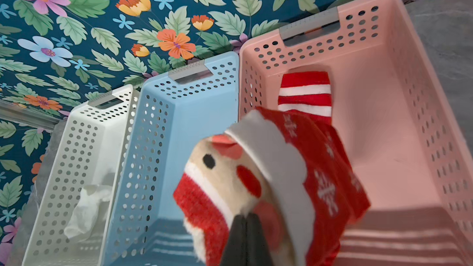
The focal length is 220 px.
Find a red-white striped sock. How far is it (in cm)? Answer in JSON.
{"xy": [305, 95], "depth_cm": 33.4}
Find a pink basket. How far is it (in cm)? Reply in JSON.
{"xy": [394, 121], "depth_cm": 28.0}
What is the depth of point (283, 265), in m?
0.087
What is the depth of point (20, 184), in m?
0.645
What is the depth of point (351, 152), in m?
0.289
